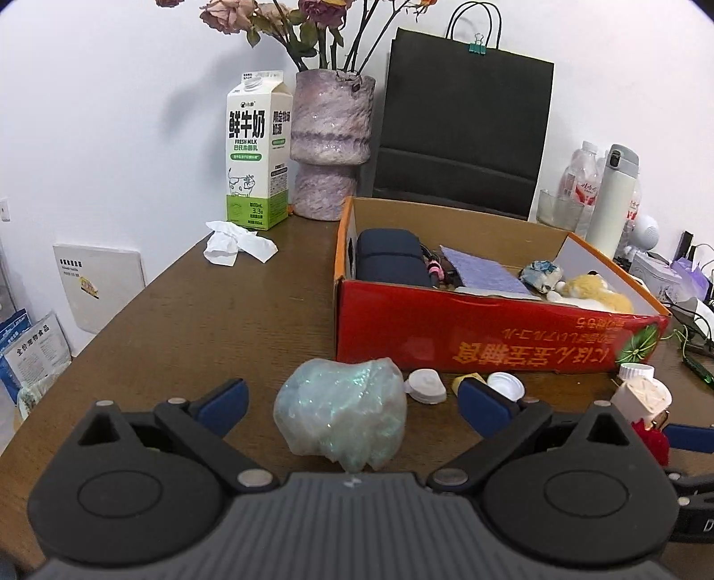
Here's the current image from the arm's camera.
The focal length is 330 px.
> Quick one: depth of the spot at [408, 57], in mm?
about 385 mm
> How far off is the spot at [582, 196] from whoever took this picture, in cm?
about 49.0 cm
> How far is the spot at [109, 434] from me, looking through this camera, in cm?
about 7.1 cm
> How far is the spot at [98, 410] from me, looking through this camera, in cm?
about 7.2 cm
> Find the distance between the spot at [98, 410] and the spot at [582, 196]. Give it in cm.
about 68.5 cm
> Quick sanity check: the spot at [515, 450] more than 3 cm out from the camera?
yep
